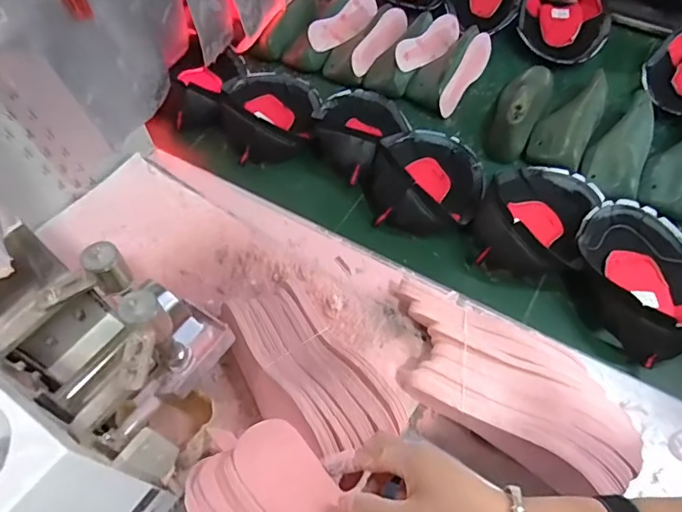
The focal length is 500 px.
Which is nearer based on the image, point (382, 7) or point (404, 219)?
point (404, 219)

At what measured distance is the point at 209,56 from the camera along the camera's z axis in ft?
2.84

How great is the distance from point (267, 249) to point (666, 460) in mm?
560

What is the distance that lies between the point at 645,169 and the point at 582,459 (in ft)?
1.75

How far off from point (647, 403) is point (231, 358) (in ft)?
1.67

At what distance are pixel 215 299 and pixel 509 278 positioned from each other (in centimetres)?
41.3

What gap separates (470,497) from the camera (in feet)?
1.13

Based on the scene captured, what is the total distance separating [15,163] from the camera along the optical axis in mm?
655

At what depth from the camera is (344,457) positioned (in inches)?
16.07

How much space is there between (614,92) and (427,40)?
378 mm

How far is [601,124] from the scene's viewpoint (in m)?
0.90

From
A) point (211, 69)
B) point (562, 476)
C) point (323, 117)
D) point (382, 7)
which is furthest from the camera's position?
point (382, 7)

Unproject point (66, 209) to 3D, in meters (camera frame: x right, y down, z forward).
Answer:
(-0.393, -0.067, 0.754)

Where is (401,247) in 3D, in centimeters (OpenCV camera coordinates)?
(9.2, -1.2, 74.8)

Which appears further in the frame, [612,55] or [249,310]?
[612,55]

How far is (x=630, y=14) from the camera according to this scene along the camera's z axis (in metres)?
1.04

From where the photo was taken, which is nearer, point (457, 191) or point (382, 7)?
point (457, 191)

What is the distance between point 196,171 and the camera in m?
0.81

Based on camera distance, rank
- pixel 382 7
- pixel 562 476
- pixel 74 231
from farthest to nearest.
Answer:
pixel 382 7, pixel 74 231, pixel 562 476

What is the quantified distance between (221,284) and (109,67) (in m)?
0.33

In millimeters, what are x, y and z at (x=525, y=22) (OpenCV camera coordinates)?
(388, -490, 1017)

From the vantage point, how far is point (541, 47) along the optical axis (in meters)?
0.99

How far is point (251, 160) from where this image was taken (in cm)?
86.4
